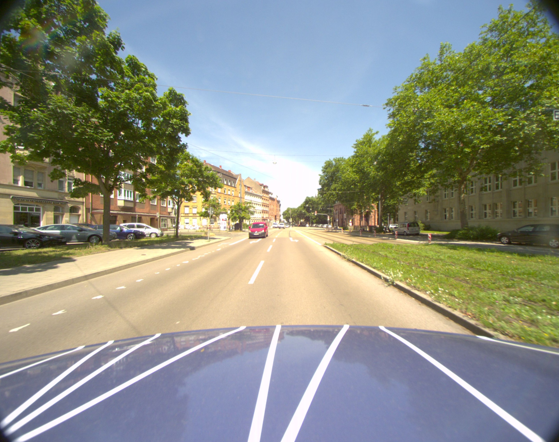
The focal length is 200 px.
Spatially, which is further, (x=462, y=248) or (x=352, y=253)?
(x=462, y=248)

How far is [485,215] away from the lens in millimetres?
26792

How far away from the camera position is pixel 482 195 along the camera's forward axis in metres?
27.0

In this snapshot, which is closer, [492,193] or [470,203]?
[492,193]

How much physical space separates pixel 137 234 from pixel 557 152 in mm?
39945

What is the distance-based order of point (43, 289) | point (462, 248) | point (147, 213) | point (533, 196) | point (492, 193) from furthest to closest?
1. point (147, 213)
2. point (492, 193)
3. point (533, 196)
4. point (462, 248)
5. point (43, 289)

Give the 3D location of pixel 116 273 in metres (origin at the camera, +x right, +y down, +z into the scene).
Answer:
(-5.75, 1.84, 7.03)

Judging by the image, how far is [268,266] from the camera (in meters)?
7.90

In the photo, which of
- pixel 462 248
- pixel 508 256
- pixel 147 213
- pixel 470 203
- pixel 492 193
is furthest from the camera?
pixel 147 213

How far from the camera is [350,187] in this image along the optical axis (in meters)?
33.2

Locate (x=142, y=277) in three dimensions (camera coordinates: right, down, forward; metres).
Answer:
(-4.62, 1.89, 6.68)

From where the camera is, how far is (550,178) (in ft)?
66.4

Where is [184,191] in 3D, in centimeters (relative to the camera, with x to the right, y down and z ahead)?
(-829, -251, 1749)

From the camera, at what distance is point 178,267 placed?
8.08m

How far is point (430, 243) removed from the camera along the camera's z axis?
41.0 ft

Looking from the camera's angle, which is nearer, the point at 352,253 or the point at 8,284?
the point at 8,284

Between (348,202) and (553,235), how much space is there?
126 ft

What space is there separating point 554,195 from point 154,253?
35.2 m

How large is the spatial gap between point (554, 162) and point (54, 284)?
121 feet

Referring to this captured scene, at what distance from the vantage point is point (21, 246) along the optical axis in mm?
10289

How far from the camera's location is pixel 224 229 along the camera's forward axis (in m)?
41.7

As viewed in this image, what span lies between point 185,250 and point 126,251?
298 centimetres

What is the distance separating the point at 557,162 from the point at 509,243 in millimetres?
15130
